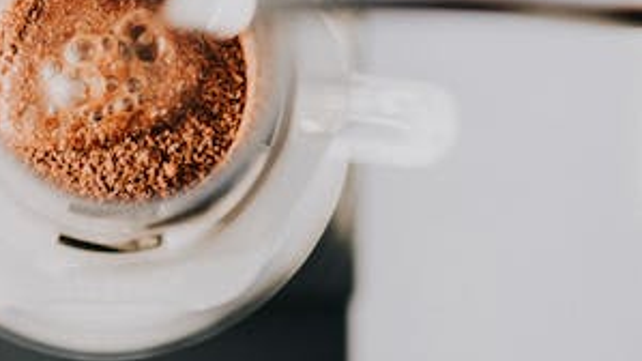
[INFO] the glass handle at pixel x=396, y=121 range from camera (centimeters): 45.7
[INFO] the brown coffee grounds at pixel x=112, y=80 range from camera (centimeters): 43.7
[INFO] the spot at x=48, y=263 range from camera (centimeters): 44.7
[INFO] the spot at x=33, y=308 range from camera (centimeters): 45.3
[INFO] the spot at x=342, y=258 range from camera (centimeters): 45.4
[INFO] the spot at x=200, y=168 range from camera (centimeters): 43.6
